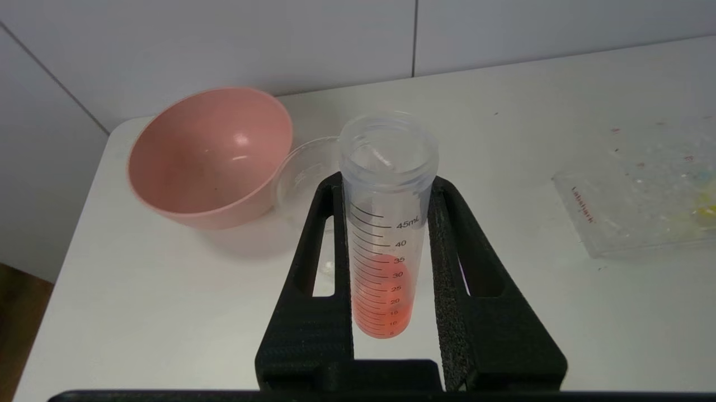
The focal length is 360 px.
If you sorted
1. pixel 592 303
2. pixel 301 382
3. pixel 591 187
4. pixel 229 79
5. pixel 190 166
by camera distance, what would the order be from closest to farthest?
1. pixel 301 382
2. pixel 592 303
3. pixel 591 187
4. pixel 190 166
5. pixel 229 79

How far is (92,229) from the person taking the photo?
383 millimetres

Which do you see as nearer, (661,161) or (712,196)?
(712,196)

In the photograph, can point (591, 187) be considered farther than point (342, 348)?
Yes

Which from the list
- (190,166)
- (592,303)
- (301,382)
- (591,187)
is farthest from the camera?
(190,166)

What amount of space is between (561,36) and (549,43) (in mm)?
15

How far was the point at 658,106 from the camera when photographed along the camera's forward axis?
38.9 cm

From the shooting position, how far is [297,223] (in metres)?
0.366

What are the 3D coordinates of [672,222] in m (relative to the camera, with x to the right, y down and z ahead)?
(0.281, 0.021, 0.316)

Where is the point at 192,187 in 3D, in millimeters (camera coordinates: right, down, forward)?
(-167, -11, 370)

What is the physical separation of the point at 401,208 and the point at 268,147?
29.8cm

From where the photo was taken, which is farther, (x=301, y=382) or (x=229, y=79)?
(x=229, y=79)

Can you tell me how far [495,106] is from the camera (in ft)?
1.356

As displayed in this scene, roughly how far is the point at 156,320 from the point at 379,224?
0.973ft

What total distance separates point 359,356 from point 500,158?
24.1cm

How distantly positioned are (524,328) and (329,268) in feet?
0.808

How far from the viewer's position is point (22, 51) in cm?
36.5

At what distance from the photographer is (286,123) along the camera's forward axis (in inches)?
13.51

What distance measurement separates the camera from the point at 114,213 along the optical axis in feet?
1.287

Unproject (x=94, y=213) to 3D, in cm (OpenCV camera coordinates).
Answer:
(-28.7, 1.7, 39.5)

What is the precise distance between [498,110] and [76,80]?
0.478 meters

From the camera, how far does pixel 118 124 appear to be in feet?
1.522

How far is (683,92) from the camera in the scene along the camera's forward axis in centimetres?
39.4
